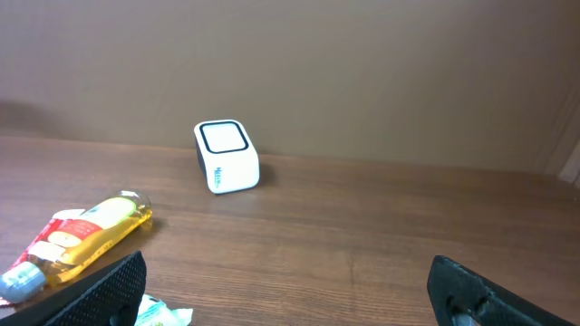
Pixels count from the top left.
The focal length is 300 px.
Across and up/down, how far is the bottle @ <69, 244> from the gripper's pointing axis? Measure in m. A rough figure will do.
To center the bottle @ <69, 244> on the tool axis, the gripper moves 0.23 m to the left and 0.13 m down.
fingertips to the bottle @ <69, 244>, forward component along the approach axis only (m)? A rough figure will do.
0.17 m forward.
